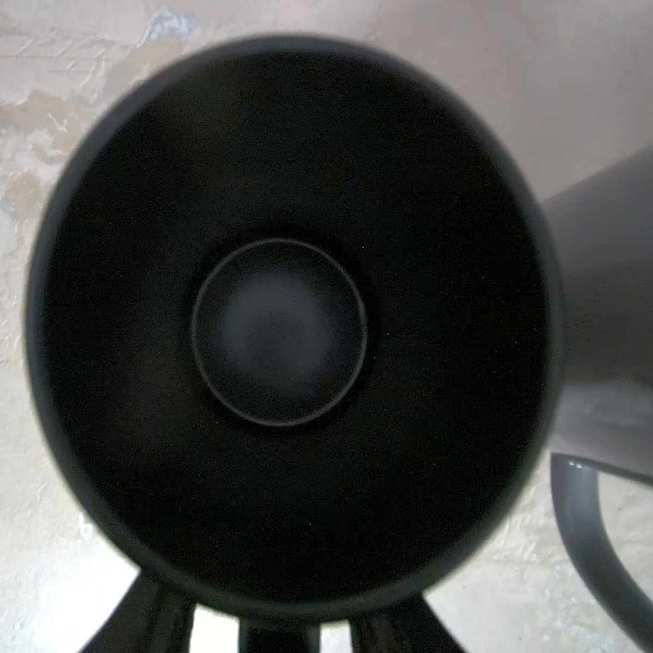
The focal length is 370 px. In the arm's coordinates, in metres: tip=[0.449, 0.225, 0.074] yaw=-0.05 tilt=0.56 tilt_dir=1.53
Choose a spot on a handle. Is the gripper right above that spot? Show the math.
Handle: at (622, 597)
Going straight down, the gripper lands at: (269, 469)
Error right in the picture: about 0.100 m
Error up in the picture: about -0.022 m
Picture right, in the arm's axes = (cos(yaw), sin(yaw)) = (cos(-0.05), sin(-0.05)) = (0.999, -0.050)
Picture up, in the arm's axes = (-sin(yaw), cos(yaw)) = (0.050, 0.999)
Move = error right * picture right + error up * picture up = 0.100 * (0.999, -0.050) + (-0.022) * (0.050, 0.999) = (0.099, -0.027) m
New position = tip + move = (0.449, 0.225) + (0.099, -0.027) = (0.548, 0.198) m
Length of the move = sqrt(0.099^2 + (-0.027)^2) = 0.103 m
Lined up (within 0.02 m)? 0.103 >= 0.02, so no
